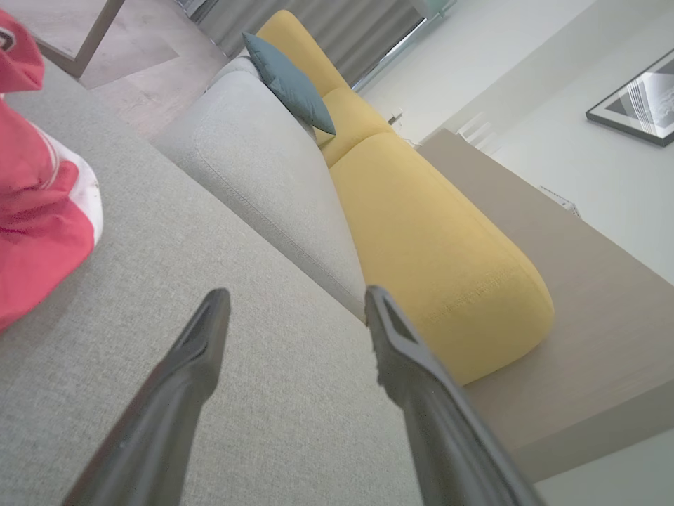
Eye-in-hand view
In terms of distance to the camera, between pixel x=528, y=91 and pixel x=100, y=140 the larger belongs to pixel x=528, y=91.
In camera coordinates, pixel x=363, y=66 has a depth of 3523 mm.
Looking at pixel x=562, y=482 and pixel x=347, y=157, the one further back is pixel x=347, y=157.
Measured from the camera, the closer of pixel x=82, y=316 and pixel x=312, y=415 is pixel x=82, y=316.
